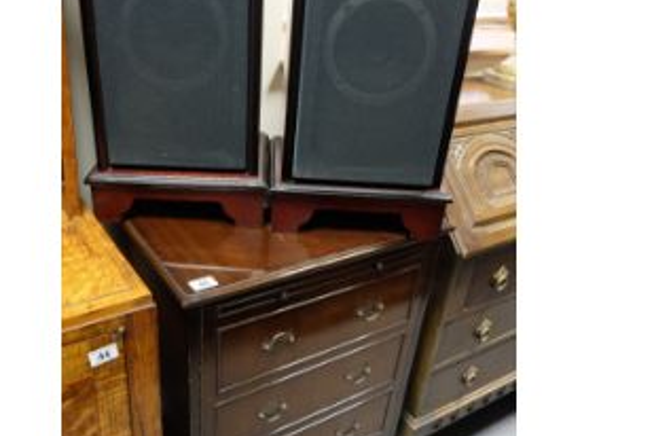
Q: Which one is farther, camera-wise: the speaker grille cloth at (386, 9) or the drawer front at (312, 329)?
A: the drawer front
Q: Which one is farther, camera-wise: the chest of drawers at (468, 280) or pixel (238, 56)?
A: the chest of drawers at (468, 280)
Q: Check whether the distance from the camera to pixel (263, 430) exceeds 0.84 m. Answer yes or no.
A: yes
